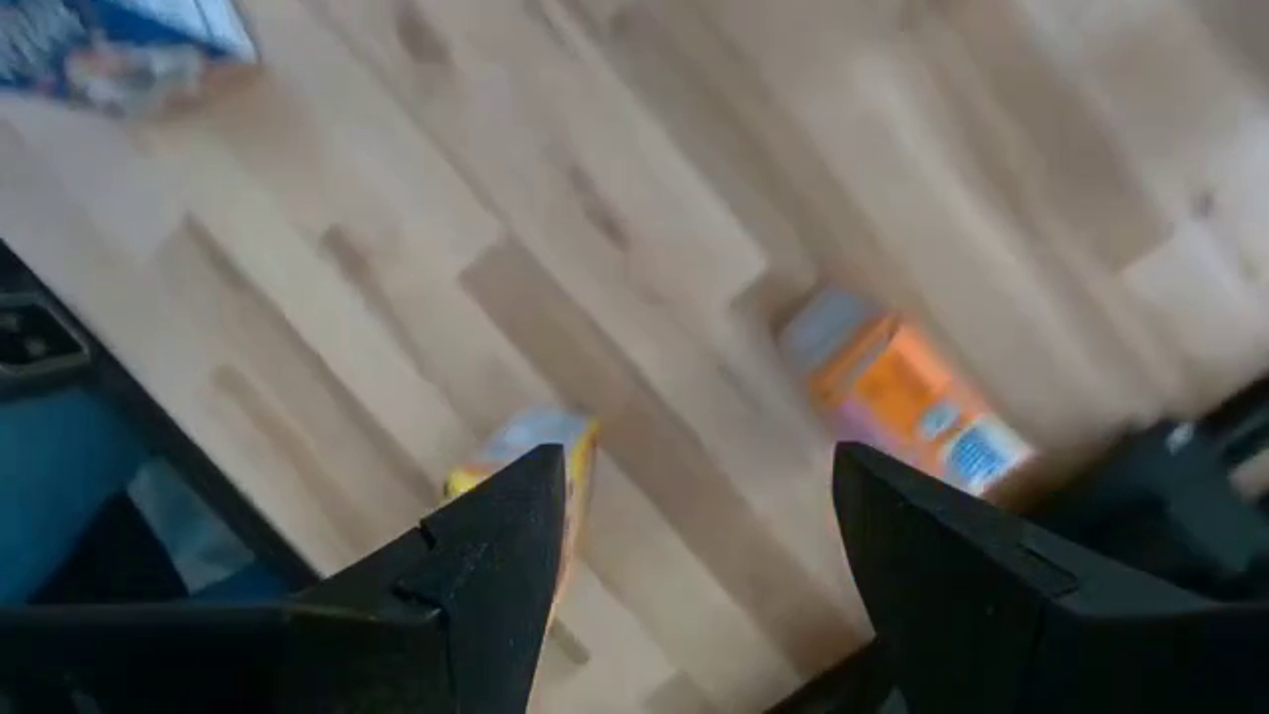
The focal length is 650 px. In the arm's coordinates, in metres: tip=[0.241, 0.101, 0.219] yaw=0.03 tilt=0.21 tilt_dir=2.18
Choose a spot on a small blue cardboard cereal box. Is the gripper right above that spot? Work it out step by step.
Small blue cardboard cereal box: at (129, 58)
Where the gripper would land: (719, 313)
Error right in the image ~ -0.257 m
Error up in the image ~ 0.116 m
Image right, in the arm's axes = (cos(yaw), sin(yaw)) = (cos(0.03), sin(0.03)) = (1.000, 0.030)
Image up, in the arm's axes = (-sin(yaw), cos(yaw)) = (-0.030, 1.000)
Move = error right * image right + error up * image up = -0.257 * (1.000, 0.030) + 0.116 * (-0.030, 1.000) = (-0.260, 0.108) m
New position = tip + move = (0.241, 0.101) + (-0.260, 0.108) = (-0.019, 0.209) m
Length of the move = sqrt((-0.260)**2 + 0.108**2) = 0.282 m
Lined up (within 0.02 m)? 0.282 >= 0.02, so no
